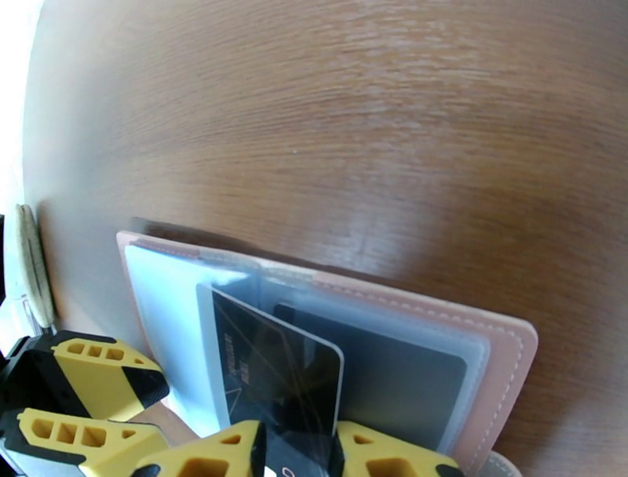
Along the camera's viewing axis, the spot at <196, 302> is 10.2cm out.
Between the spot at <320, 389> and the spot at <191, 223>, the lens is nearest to the spot at <320, 389>.
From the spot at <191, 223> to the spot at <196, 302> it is 2.8cm.
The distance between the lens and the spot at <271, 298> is 9.2cm.
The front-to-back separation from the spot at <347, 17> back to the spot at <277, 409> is 3.0cm.
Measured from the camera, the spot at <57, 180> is 20.4cm away.
